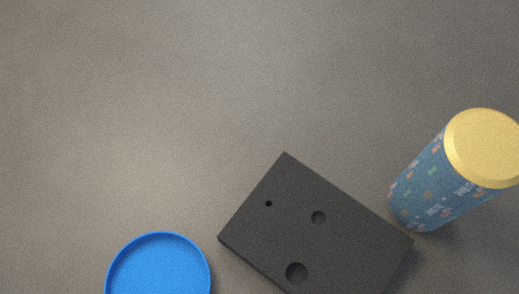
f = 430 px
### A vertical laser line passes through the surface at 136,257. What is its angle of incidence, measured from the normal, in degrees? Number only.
0

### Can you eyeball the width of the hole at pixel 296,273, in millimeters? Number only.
18

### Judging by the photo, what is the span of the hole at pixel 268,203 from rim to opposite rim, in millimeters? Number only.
6

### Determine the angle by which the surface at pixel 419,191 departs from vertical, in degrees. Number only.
0

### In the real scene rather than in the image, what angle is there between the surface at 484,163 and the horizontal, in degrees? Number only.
0

